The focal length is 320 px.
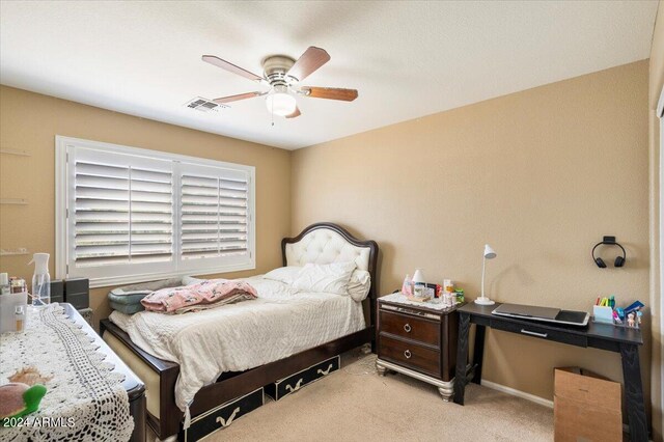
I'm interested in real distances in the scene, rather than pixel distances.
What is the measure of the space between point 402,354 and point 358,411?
61cm

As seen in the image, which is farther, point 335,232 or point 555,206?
point 335,232

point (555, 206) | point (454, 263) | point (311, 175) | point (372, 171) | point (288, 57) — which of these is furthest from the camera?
point (311, 175)

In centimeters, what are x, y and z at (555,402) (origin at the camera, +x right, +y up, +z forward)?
(137, -111, 199)

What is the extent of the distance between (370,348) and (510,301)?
4.97 ft

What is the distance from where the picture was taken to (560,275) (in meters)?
2.38

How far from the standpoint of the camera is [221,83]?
7.97ft

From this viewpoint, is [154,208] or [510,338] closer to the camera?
[510,338]

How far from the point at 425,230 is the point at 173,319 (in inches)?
89.4

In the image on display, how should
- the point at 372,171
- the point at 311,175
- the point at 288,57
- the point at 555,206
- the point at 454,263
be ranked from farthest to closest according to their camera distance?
1. the point at 311,175
2. the point at 372,171
3. the point at 454,263
4. the point at 555,206
5. the point at 288,57

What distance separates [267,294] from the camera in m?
3.06

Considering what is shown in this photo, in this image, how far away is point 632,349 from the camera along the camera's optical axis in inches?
70.7

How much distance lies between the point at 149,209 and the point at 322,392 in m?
2.32

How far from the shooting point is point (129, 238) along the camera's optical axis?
9.87 ft

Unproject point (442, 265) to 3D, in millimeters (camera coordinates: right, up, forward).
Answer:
(1025, -409, 3014)

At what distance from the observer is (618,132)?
7.16 feet

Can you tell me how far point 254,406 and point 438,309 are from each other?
5.05ft

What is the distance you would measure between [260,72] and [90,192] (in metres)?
1.87

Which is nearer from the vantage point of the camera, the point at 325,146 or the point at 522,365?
the point at 522,365

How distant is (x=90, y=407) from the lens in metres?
0.83

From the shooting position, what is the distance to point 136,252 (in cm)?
306

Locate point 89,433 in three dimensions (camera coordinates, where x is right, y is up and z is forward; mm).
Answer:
(-601, -527, 806)

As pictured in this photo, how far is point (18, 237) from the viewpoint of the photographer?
8.21ft
